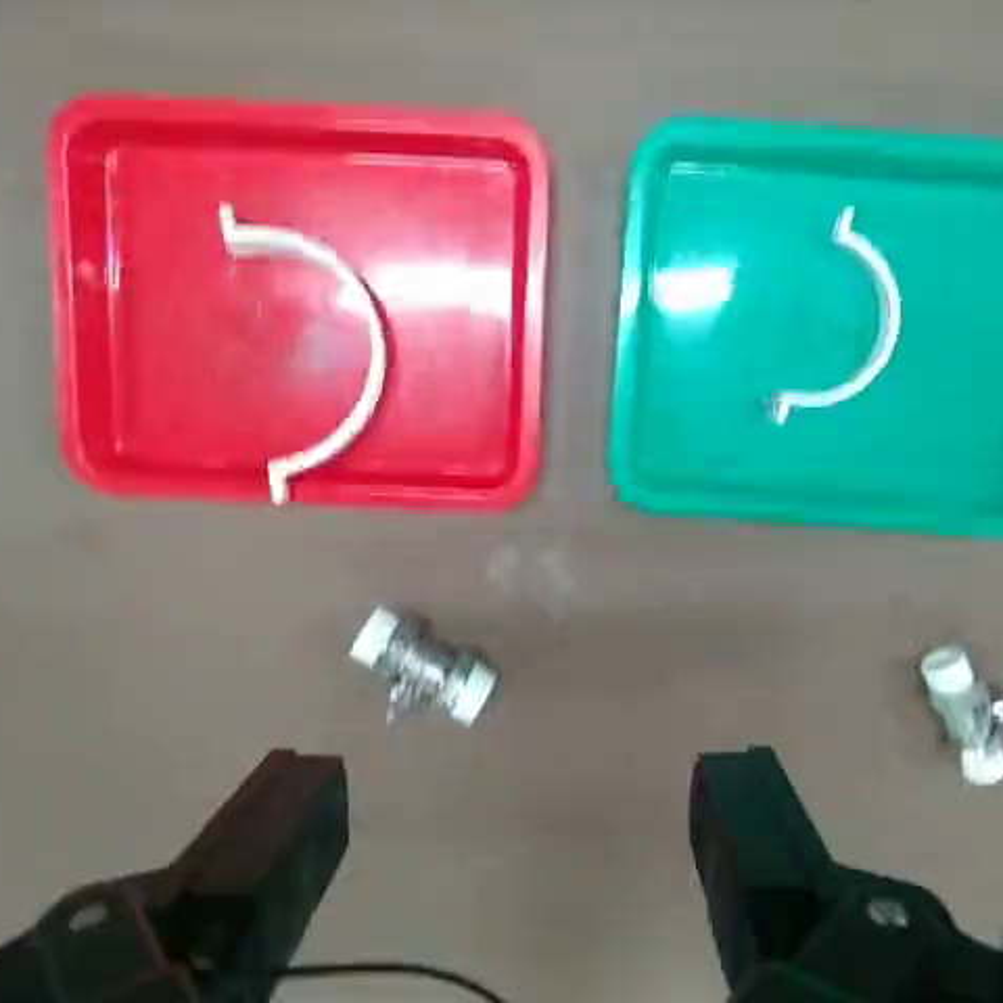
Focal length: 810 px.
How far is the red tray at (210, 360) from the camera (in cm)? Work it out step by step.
True span ≈ 33.1 cm
Edge pixels: (55, 293), (542, 312)
Span in pixels = √((542 − 55)² + (312 − 293)²) = 487 px
Depth = focal length × true span ÷ span in pixels = 810 × 33.1 ÷ 487 = 55.1 cm
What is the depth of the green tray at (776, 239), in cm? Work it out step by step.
True span ≈ 26.4 cm
Edge pixels: (852, 525), (881, 133)
Span in pixels = √((881 − 852)² + (525 − 133)²) = 393 px
Depth = focal length × true span ÷ span in pixels = 810 × 26.4 ÷ 393 = 54.4 cm
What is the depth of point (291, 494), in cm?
57.2
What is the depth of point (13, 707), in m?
0.613
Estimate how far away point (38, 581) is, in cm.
59.8
